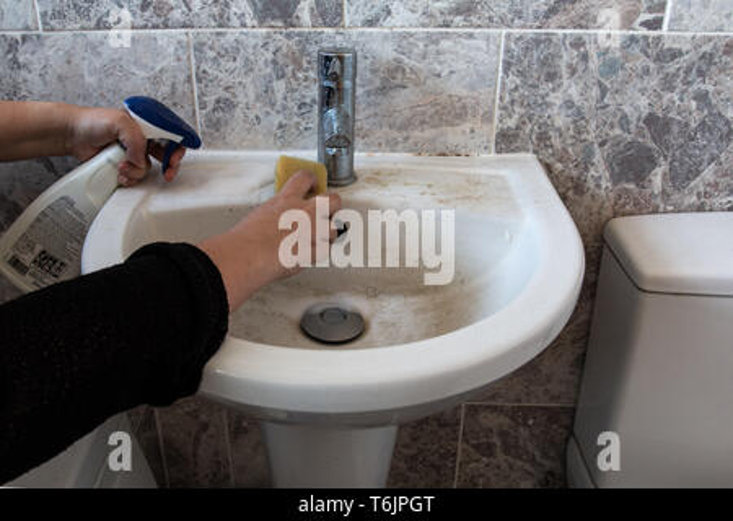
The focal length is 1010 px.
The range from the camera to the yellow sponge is 116.1 centimetres.
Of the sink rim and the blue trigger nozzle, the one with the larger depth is the blue trigger nozzle.
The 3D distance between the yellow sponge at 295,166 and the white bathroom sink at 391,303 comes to 20.2 centimetres.
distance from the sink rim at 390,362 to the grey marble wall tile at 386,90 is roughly 46.3 centimetres
